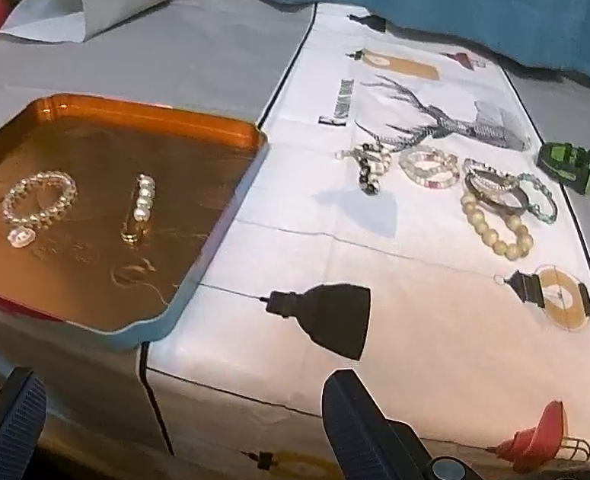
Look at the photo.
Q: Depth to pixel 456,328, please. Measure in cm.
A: About 29.0 cm.
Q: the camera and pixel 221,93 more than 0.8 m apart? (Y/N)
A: N
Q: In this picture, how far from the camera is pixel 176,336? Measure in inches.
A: Approximately 10.3 in.
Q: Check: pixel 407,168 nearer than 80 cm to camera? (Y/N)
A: Y
